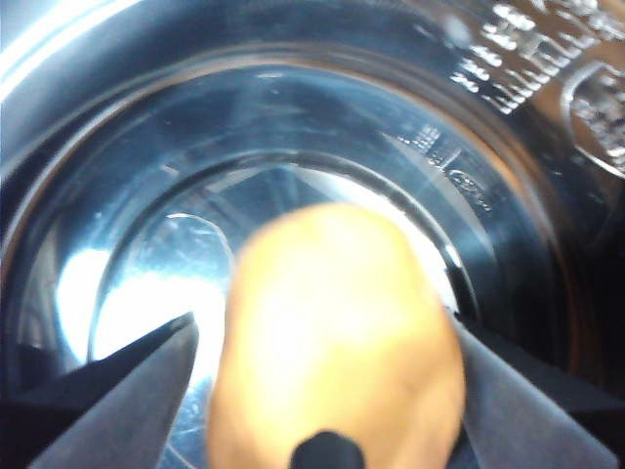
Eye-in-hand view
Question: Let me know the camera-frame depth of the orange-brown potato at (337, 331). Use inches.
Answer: 3 inches

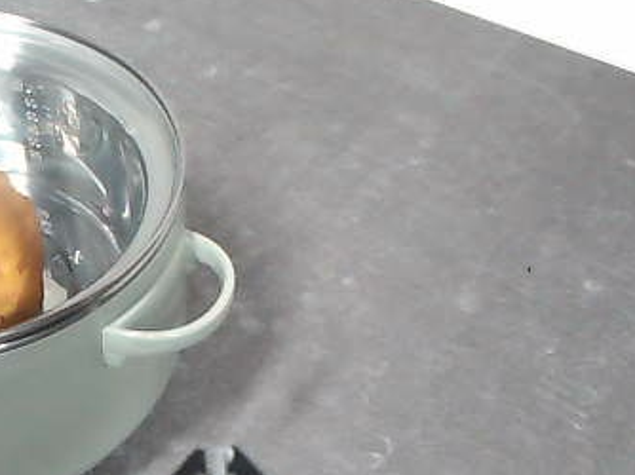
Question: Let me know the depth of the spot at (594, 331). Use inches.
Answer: 22 inches

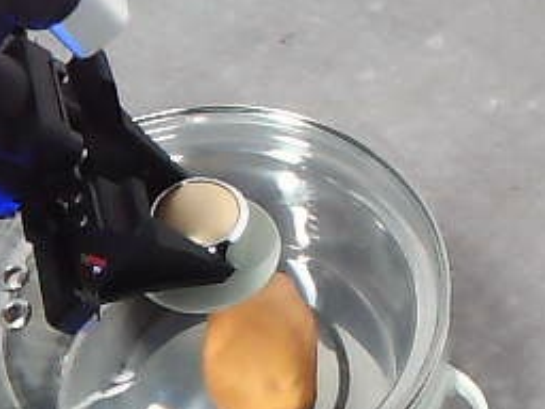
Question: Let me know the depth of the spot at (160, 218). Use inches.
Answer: 17 inches

